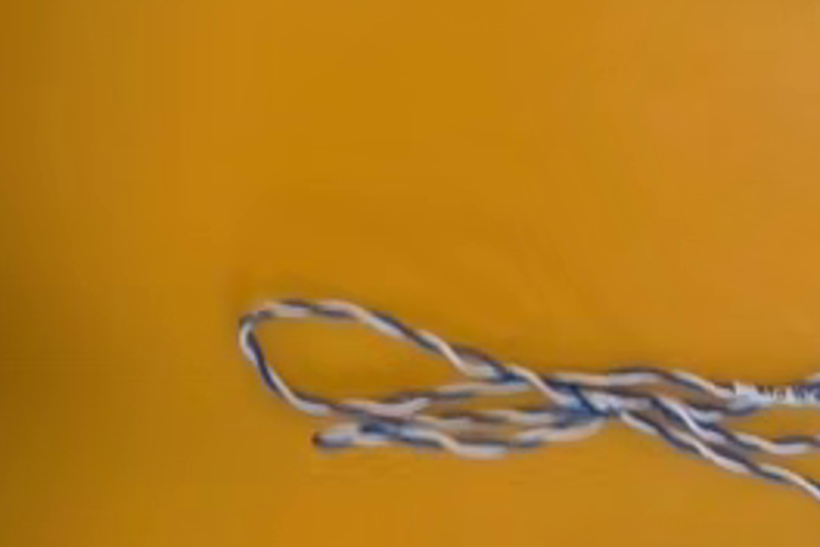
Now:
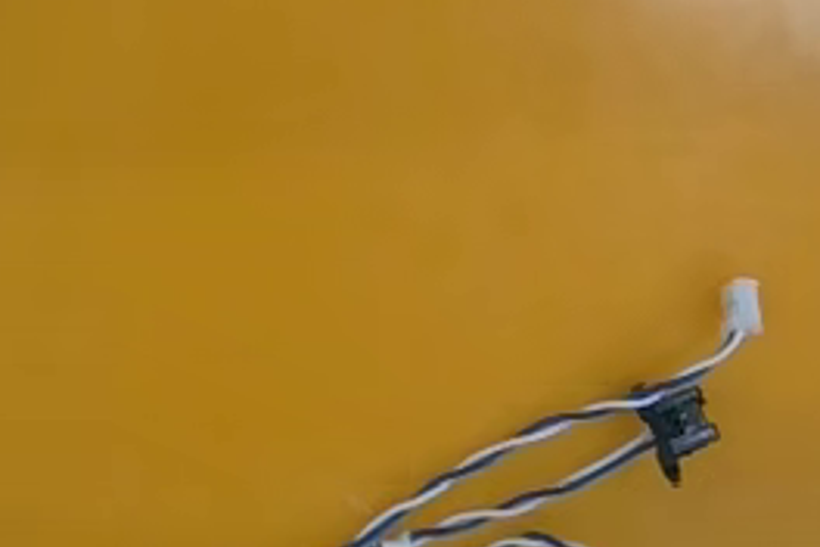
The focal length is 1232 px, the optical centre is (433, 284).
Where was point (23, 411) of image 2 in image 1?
[595, 159]
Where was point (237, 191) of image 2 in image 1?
out of view
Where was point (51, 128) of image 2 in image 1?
out of view
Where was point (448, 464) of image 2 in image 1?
out of view
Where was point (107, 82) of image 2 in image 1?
out of view
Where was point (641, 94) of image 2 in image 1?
out of view
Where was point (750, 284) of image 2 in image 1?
out of view
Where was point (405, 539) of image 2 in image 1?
out of view
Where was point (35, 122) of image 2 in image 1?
out of view
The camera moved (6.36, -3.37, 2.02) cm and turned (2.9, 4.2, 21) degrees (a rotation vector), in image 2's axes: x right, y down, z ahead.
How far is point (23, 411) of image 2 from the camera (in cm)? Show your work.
Match in image 1: (595, 159)
Lens distortion: small
Corrected for the turn = (595, 159) rotated by (-2.9, -4.2, -21) degrees = (462, 188)
Parallax in x = 462 - 23 = 439 px
Pixels from centre = 462 - 433 = 29 px
Depth = (focal length * move right - pixels from centre * move ahead) / parallax = (1232 * 6.36 - 29 * 2.02) / 439 = (7835.52 - 58.58) / 439 = 7776.94 / 439 = 17.7 cm
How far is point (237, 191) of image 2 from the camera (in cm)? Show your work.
Match in image 1: out of view, so can't triangulate
Depth by eye ≈ 17.4 cm
